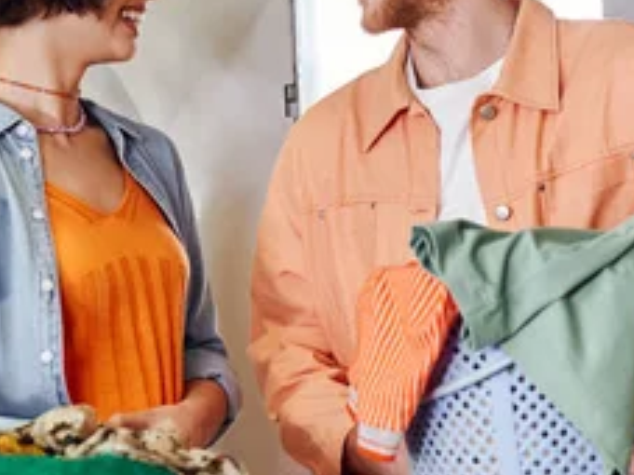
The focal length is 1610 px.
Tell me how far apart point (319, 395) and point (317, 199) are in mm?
199

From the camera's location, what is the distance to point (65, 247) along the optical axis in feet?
4.73

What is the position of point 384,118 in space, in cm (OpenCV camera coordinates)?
(6, -12, 156)

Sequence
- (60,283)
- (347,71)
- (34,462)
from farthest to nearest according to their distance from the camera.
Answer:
1. (347,71)
2. (60,283)
3. (34,462)

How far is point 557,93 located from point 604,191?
102mm

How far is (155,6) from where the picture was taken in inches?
77.9

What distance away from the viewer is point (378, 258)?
59.7 inches

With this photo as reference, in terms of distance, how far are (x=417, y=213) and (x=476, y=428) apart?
297mm

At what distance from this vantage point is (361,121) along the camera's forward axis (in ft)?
5.19

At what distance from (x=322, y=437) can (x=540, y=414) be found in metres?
0.28

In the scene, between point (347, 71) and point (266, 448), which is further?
point (347, 71)

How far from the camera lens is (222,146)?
6.41 ft

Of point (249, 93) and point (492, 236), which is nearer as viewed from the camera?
point (492, 236)

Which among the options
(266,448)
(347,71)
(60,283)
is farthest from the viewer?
(347,71)

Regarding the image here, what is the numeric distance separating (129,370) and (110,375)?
21mm

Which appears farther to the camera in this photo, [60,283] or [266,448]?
[266,448]

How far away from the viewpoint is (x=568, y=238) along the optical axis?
4.07ft

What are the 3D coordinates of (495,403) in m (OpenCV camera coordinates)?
(0.14, 0.13, 1.25)

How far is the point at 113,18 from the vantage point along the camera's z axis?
1.55 m

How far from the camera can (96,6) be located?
152cm

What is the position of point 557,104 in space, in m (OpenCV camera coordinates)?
(0.22, -0.12, 1.48)

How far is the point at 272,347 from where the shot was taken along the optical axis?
1585 millimetres

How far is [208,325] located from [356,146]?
0.25 meters
